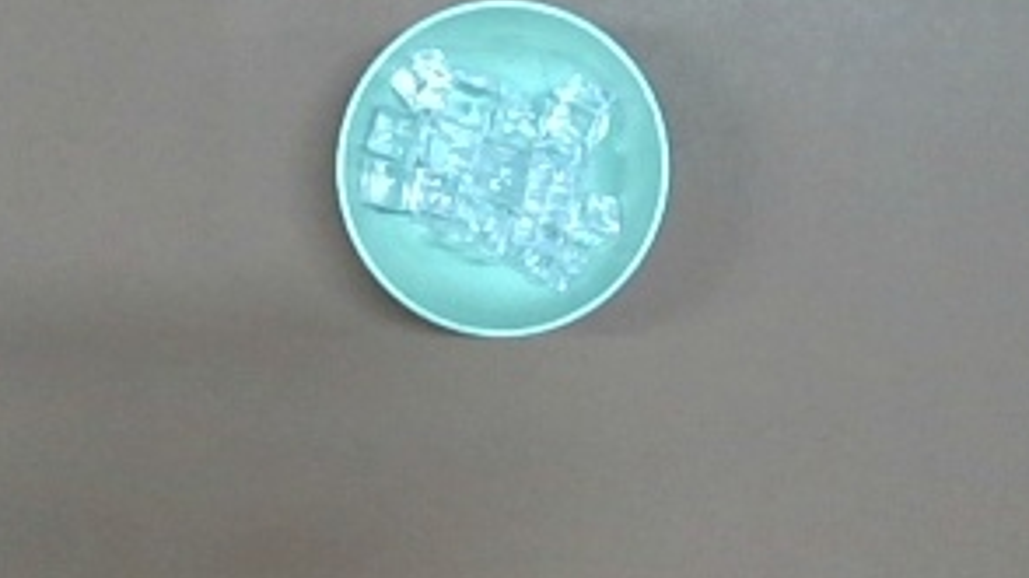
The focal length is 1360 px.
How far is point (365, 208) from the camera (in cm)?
56.7
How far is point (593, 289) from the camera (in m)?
0.566
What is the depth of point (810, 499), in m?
0.634
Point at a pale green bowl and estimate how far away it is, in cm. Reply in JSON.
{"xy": [376, 250], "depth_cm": 56.6}
